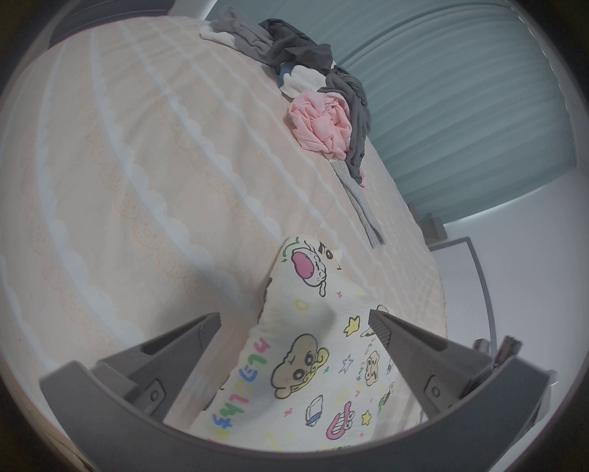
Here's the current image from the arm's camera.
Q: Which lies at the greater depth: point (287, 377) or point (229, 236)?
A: Point (229, 236)
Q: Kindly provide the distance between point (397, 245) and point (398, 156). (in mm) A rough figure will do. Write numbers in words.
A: One thousand fifty-seven millimetres
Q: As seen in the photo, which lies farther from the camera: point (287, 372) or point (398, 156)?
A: Point (398, 156)
